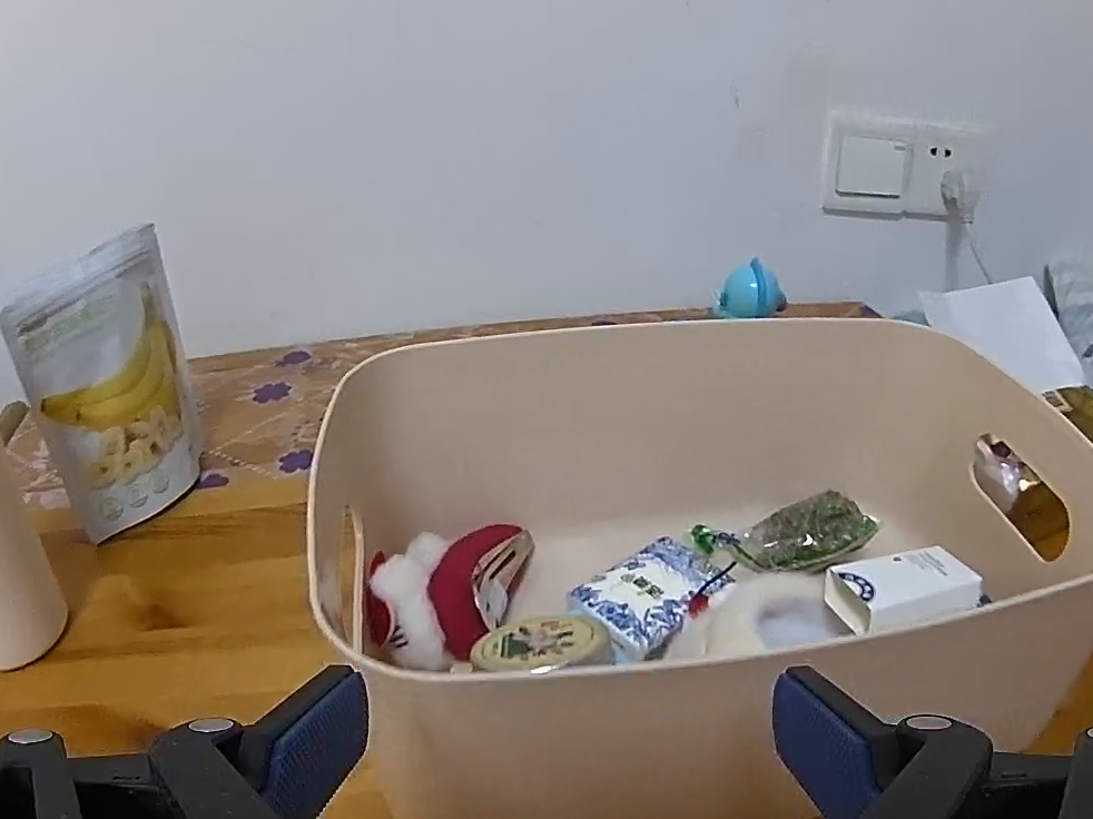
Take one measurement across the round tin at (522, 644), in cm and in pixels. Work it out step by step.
Physical span: about 5.1 cm
Opposite edges: (472, 649), (610, 637)
Span in pixels = sqrt((610 - 472)^2 + (649 - 637)^2) = 139 px
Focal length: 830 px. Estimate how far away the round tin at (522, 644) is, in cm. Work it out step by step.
Distance from the camera = focal length * physical span / span in pixels = 830 * 5.1 / 139 = 30.5 cm
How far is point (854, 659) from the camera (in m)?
0.207
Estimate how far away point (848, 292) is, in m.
0.716
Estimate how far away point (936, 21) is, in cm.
58.5
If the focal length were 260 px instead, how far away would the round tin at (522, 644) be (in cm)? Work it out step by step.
Distance from the camera = focal length * physical span / span in pixels = 260 * 5.1 / 139 = 9.5 cm
